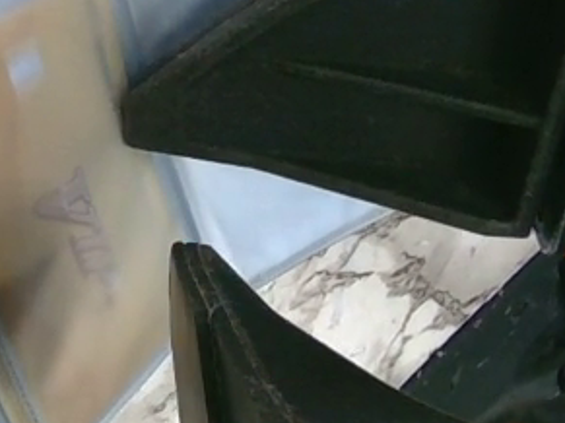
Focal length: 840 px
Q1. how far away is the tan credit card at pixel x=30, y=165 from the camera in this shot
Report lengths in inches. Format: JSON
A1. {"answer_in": 6.1}

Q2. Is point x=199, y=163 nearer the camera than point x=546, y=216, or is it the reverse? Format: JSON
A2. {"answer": "point x=546, y=216"}

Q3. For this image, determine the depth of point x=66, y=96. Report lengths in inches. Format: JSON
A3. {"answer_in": 6.3}

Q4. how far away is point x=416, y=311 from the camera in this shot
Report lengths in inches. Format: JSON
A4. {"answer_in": 11.4}

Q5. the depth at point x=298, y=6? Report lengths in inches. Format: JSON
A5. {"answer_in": 6.0}

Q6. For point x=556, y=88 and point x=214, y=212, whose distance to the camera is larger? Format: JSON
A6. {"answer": "point x=214, y=212"}

